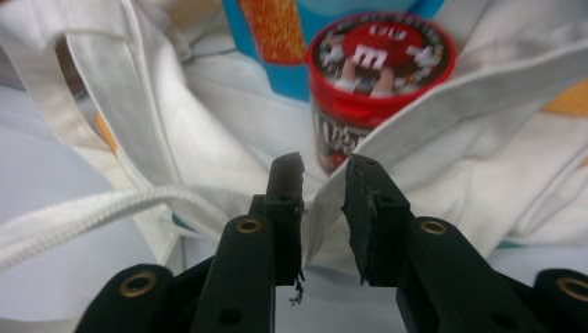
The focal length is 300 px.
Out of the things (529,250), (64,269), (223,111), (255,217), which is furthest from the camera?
(223,111)

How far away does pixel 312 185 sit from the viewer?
0.604 ft

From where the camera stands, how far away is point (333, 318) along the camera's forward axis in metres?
0.146

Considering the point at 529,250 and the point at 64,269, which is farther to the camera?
the point at 64,269

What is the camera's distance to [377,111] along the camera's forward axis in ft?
0.395

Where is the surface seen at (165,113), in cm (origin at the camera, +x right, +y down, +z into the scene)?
(-7.0, -2.9, 16.6)

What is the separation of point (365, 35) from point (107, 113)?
127mm

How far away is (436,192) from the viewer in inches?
6.14

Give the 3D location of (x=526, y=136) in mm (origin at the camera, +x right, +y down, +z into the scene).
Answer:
(113, -14, 146)

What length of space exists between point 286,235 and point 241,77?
206mm

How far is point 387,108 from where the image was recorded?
119 millimetres

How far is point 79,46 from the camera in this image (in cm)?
13.7

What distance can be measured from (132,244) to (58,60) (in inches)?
5.05

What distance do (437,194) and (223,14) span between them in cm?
23.1

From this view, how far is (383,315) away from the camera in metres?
0.143

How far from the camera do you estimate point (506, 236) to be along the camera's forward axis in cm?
14.9

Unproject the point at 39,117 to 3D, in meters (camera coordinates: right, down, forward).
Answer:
(-0.220, -0.042, 0.259)

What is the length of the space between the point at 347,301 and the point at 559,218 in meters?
0.108

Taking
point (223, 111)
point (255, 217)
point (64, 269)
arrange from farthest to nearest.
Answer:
1. point (223, 111)
2. point (64, 269)
3. point (255, 217)

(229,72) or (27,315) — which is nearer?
(27,315)

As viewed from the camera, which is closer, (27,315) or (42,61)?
(27,315)

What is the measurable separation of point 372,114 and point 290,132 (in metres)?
0.097

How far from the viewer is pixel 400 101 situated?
11.6 cm
